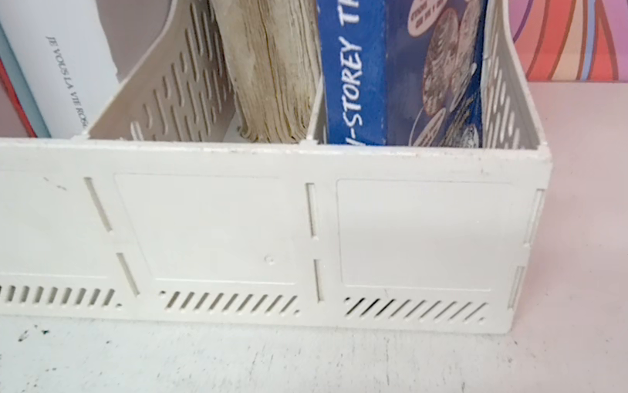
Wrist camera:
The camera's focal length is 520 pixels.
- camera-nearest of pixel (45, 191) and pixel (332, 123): pixel (332, 123)
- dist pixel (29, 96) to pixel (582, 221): 10.9 in
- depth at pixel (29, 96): 9.2 in
